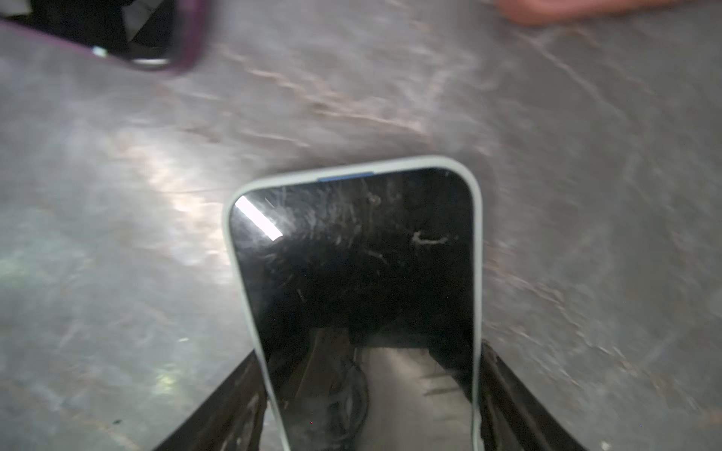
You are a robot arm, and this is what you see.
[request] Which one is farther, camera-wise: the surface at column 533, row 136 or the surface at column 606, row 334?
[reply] surface at column 606, row 334
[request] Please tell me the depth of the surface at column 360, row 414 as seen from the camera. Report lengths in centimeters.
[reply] 9.8
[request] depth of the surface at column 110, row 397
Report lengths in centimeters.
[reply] 9.8
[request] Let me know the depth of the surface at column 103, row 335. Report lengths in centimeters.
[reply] 9.2
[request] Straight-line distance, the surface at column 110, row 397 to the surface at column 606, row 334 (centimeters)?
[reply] 20.3
